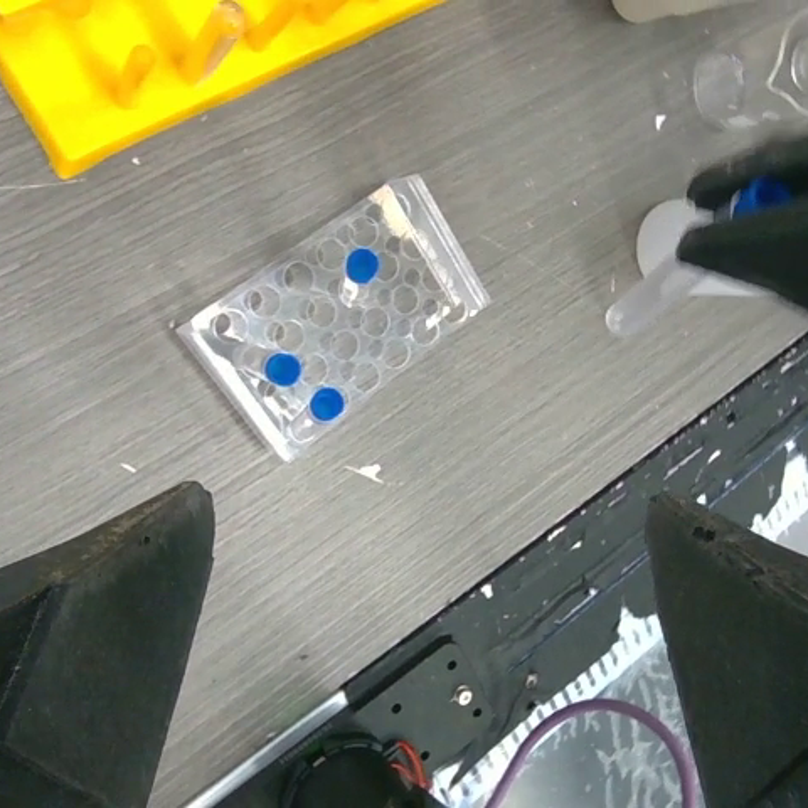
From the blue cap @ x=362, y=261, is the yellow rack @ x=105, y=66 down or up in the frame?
Up
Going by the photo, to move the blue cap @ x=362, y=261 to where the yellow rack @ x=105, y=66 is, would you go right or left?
Left
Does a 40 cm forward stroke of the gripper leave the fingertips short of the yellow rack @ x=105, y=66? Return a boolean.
False
